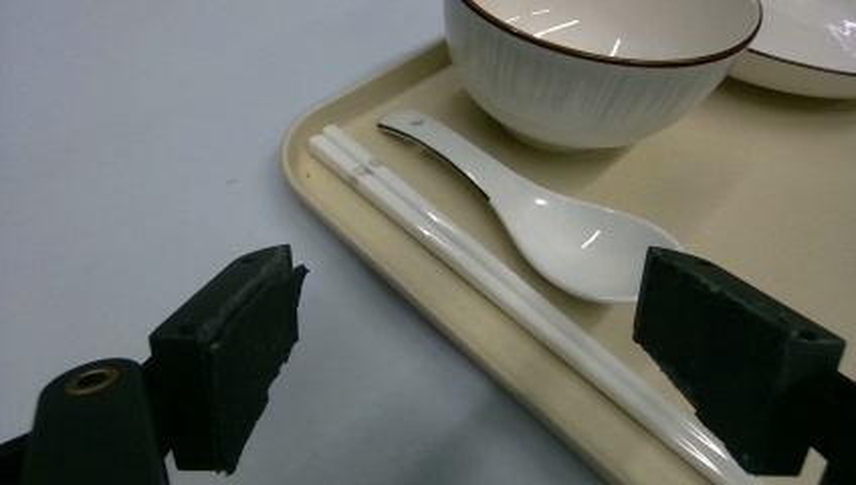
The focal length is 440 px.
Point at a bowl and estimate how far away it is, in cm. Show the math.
Location: (586, 71)
Opposite edges: (461, 75), (725, 75)
Span in pixels = 725 - 461 = 264 px
Actual span ≈ 9.5 cm
Distance from the camera = focal length · actual span / span in pixels = 440 · 9.5 / 264 = 15.8 cm
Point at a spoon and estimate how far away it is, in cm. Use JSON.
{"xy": [584, 241], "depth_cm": 17.1}
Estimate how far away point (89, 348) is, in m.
0.144
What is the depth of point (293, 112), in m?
0.213
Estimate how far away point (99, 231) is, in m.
0.170
